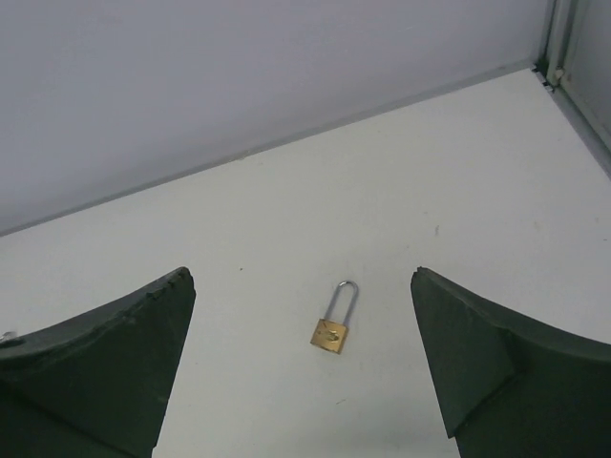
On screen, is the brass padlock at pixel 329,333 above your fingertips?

no

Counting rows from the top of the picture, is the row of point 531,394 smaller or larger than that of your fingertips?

larger

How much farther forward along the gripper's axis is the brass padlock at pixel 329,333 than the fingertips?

69 millimeters

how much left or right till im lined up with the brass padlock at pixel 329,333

right 23 millimeters

